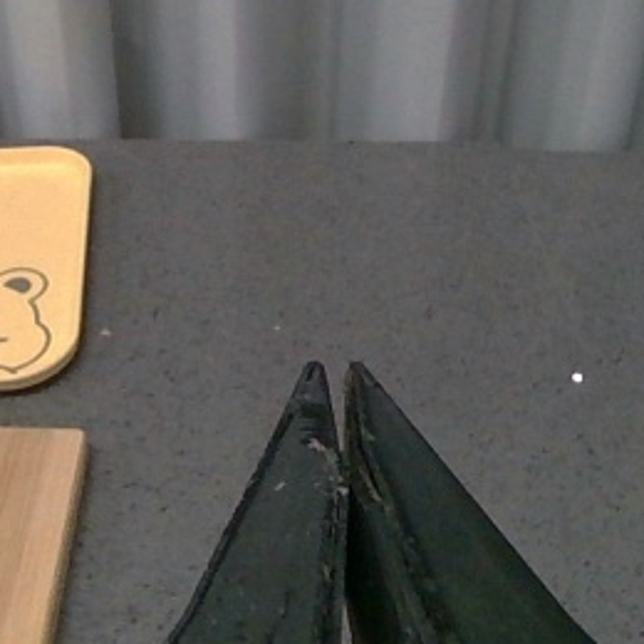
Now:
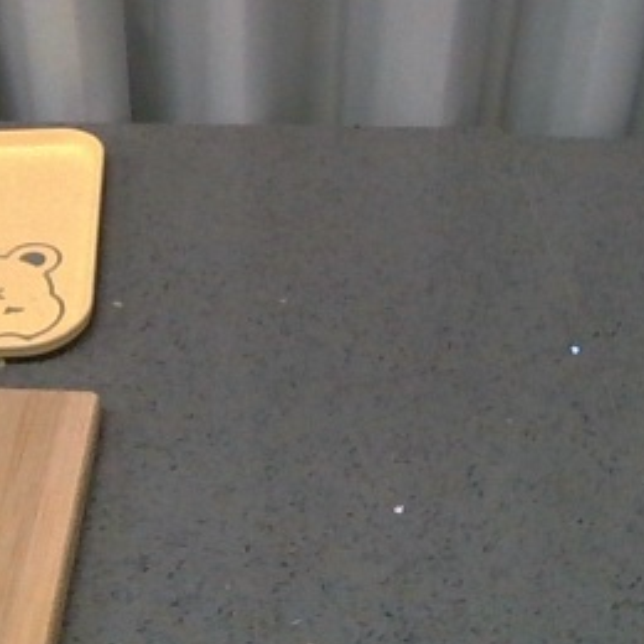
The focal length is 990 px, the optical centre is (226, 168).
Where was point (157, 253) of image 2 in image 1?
[146, 278]
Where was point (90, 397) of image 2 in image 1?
[76, 434]
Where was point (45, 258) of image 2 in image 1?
[31, 284]
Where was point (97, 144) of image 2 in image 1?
[84, 162]
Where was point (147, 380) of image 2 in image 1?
[136, 414]
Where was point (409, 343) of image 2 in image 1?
[407, 372]
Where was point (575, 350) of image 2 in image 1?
[578, 378]
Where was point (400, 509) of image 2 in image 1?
hidden
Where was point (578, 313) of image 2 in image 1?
[580, 338]
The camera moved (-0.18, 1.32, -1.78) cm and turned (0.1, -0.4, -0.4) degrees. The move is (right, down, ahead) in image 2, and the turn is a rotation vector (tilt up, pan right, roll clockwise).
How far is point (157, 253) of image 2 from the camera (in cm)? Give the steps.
Same point in image 1: (146, 278)
Lens distortion: small
Corrected for the turn = (146, 278) rotated by (-0.1, 0.4, 0.4) degrees = (152, 279)
Shift in y = 279 - 253 = 26 px
Pixels from centre = 279 - 168 = 111 px
Depth = (focal length * move down - pixels from centre * move ahead) / shift = (990 * 1.32 - 111 * (-1.78)) / 26 = (1306.8 - (-197.58)) / 26 = 1504.38 / 26 = 57.9 cm
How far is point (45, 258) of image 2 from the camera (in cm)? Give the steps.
Same point in image 1: (31, 284)
Lens distortion: small
Corrected for the turn = (31, 284) rotated by (-0.1, 0.4, 0.4) degrees = (37, 284)
Shift in y = 284 - 258 = 26 px
Pixels from centre = 284 - 168 = 116 px
Depth = (focal length * move down - pixels from centre * move ahead) / shift = (990 * 1.32 - 116 * (-1.78)) / 26 = (1306.8 - (-206.48)) / 26 = 1513.28 / 26 = 58.2 cm
